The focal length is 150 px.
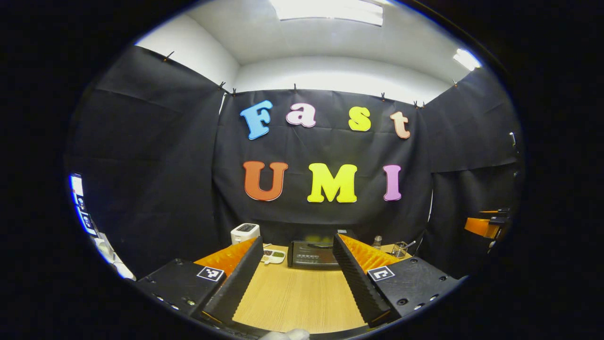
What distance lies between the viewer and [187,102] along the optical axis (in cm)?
64.6

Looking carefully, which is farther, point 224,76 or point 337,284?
point 224,76

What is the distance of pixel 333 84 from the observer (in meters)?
1.048

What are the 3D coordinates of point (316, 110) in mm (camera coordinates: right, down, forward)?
(119, -526, 1005)

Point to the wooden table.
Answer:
(292, 302)

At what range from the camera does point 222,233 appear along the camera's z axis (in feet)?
2.985

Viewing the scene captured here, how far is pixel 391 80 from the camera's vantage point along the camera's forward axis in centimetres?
101.8

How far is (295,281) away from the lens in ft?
1.569

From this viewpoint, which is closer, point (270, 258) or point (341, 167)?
point (270, 258)

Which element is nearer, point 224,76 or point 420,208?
point 420,208

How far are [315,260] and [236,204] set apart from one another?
24.93 inches

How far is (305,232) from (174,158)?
93.7 cm

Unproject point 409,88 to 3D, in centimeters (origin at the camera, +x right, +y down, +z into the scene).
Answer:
(112.1, -100.5, 99.3)

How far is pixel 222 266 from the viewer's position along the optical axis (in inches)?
3.01

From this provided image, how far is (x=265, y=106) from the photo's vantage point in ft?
3.358

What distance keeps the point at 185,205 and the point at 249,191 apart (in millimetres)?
439

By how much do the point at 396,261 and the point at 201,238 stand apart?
41.74 inches

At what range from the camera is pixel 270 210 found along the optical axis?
0.929 metres

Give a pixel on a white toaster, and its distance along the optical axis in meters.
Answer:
(245, 233), 0.675 meters
